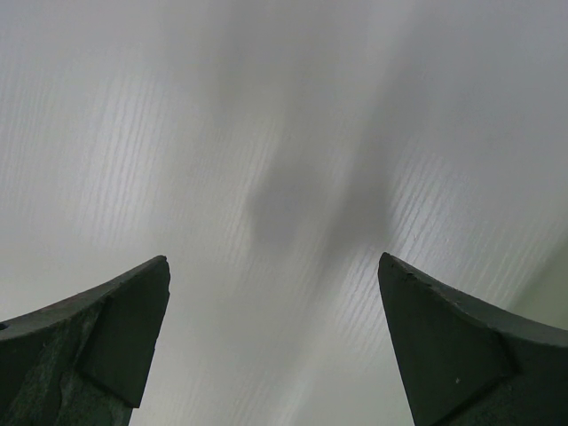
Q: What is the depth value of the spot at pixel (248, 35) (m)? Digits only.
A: 0.192
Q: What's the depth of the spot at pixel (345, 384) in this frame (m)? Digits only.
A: 0.227
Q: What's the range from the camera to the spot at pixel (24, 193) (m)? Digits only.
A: 0.233
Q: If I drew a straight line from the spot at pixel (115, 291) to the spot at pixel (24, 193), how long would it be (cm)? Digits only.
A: 18.9
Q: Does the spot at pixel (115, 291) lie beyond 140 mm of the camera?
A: no
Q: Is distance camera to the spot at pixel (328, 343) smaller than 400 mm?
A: yes
